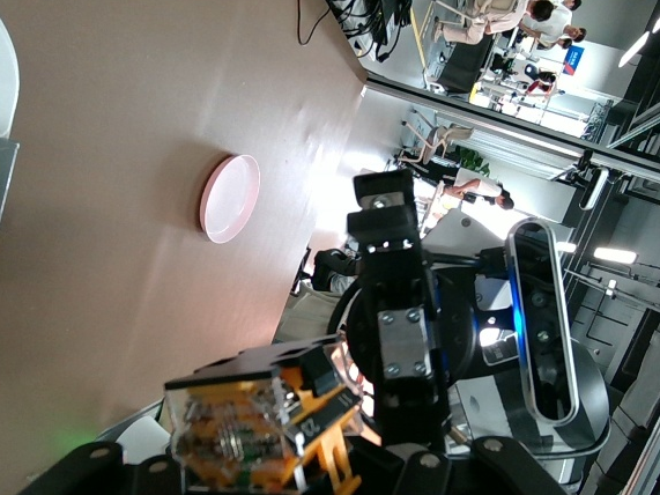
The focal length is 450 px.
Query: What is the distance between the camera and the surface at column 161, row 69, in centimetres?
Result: 61 centimetres.
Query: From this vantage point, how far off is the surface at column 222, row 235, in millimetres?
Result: 917 millimetres.
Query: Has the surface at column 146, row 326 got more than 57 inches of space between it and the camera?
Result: No.
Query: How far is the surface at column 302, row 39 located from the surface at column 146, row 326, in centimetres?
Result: 65 centimetres.
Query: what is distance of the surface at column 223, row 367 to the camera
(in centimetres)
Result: 11 centimetres.
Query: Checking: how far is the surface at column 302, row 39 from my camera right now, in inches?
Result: 37 inches.
